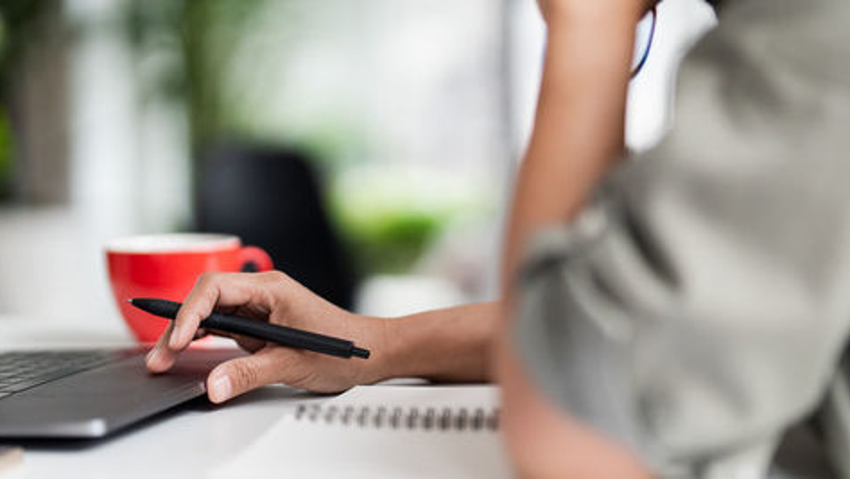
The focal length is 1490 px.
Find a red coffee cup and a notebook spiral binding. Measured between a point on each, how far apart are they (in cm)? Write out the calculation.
Red coffee cup: at (171, 269), depth ≈ 97.7 cm
Notebook spiral binding: at (402, 417), depth ≈ 75.9 cm
Gap in the image plane ≈ 17.4 cm
Depth gap = 97.7 − 75.9 = 21.8 cm
Distance = √(gap in the image plane² + depth gap²) = √(17.4² + 21.8²) = 27.9 cm
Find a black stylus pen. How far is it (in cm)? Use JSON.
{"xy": [259, 330], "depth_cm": 83.6}
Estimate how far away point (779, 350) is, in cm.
55.6
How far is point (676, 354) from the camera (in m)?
0.557
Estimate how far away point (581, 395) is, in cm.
57.2
